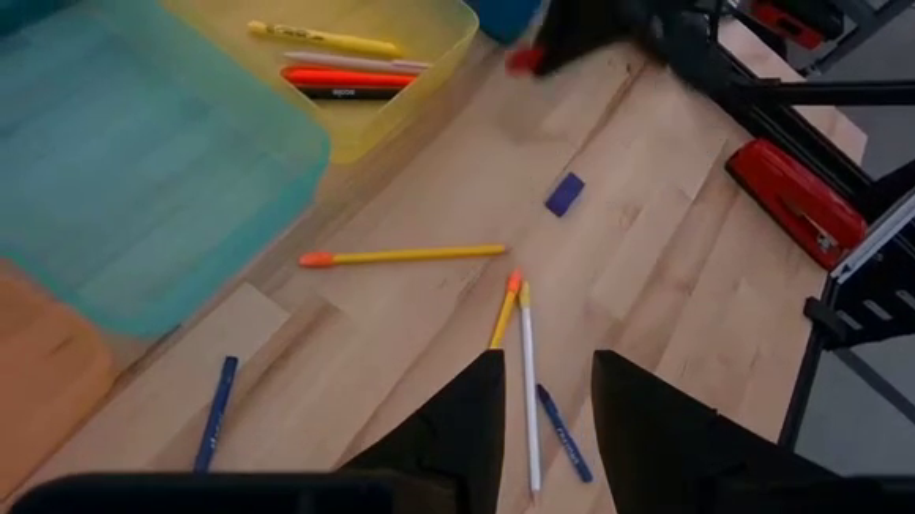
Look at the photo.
left or right of the gripper, the dark pen @ (570, 446)? Right
Fingertips to the yellow stick @ (516, 275), what's the distance? 13.6 in
How much more forward travel do the fingers need to be level with the dark pen @ (570, 446)? 10.0 in
Determine the vertical component, in the gripper camera image, of the dark pen @ (570, 446)'s offset from the gripper's pointing line. 8.3 in down
